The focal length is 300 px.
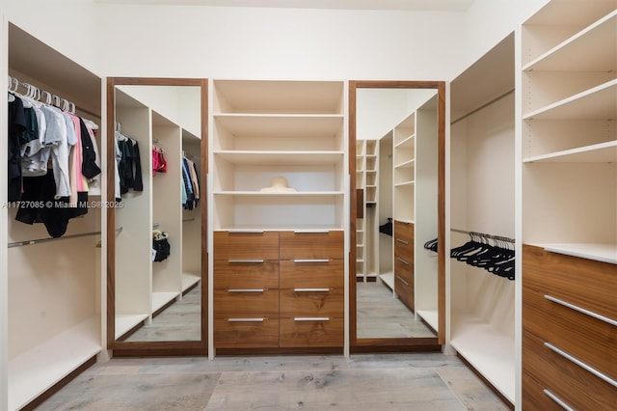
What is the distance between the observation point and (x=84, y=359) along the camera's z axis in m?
2.04

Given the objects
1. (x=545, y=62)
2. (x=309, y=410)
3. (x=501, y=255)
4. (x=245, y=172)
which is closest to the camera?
(x=545, y=62)

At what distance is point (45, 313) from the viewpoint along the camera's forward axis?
89.2 inches

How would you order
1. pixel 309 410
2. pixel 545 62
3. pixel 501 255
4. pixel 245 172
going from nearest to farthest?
pixel 545 62
pixel 309 410
pixel 501 255
pixel 245 172

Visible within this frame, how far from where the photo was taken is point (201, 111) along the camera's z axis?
224cm

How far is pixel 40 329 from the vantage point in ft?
7.28

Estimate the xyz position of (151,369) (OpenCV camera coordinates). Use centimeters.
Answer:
(-110, 115, 212)

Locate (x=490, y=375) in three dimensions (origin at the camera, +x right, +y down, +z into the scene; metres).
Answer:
(1.12, 1.05, 1.87)

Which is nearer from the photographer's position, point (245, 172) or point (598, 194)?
point (598, 194)

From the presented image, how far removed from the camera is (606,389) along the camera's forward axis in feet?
3.67

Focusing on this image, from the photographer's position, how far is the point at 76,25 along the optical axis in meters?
2.24

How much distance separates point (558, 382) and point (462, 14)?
2665 mm

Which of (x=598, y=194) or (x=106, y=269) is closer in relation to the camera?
(x=598, y=194)

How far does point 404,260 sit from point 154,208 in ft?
6.44

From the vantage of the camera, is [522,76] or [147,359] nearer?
[522,76]

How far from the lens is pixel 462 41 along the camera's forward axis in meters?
2.54

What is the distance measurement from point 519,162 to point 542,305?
691 millimetres

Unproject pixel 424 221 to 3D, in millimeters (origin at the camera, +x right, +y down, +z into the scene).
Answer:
(901, 123, 2355)

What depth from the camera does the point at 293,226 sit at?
2607mm

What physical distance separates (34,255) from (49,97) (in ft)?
3.67

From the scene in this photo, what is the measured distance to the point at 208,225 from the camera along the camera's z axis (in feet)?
7.38

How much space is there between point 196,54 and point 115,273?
183cm

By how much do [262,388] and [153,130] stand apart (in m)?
1.97
